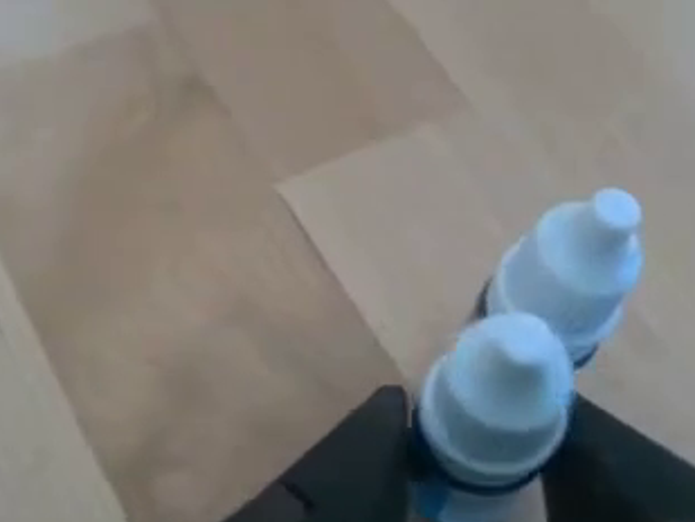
(1) Need to know how much deeper the spot at x=52, y=372 is than the white-capped dropper bottle at pixel x=493, y=406. [inches]
Solution: 1.4in
(2) Along the viewing direction, how far away is the spot at x=365, y=462 in inches?
Solution: 3.0in
(3) What's the z-distance of the spot at x=129, y=507 from the camera in inches?
Solution: 4.2in
(4) What is the distance between the spot at x=678, y=120 and the white-capped dropper bottle at pixel x=493, y=406, measured point to point in inches?
Solution: 4.4in
(5) What is the depth value of the spot at x=678, y=120 in inches?
Solution: 6.4in
(6) what's the gap in depth from the spot at x=322, y=266 to the spot at x=493, y=1
[inches]
Solution: 1.7in
(7) Give me the range from the camera to the spot at x=64, y=439. [inches]
Solution: 4.4in
